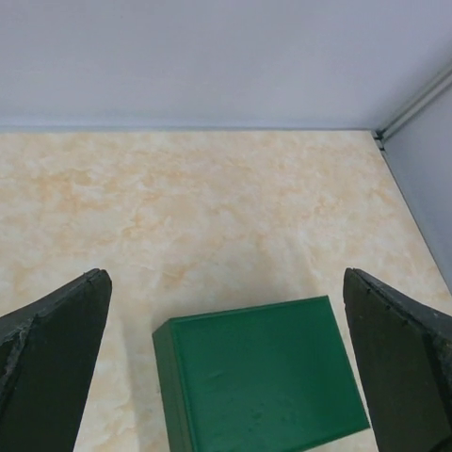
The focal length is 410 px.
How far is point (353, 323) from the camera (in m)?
0.139
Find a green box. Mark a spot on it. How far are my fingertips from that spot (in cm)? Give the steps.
Where the fingertips would meet: pixel (225, 279), depth ≈ 14.9 cm
Green box: pixel (258, 386), depth ≈ 46.0 cm
Forward = object depth − fingertip depth = 46.0 − 14.9 = 31.1 cm
Right of the fingertips ≈ 3.8 cm
Down from the fingertips ≈ 16.2 cm
Total distance = √(forward² + right² + down²) = √(31.1² + 3.8² + 16.2²) = 35.3 cm
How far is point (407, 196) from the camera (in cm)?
87.2
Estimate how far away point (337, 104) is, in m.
0.807
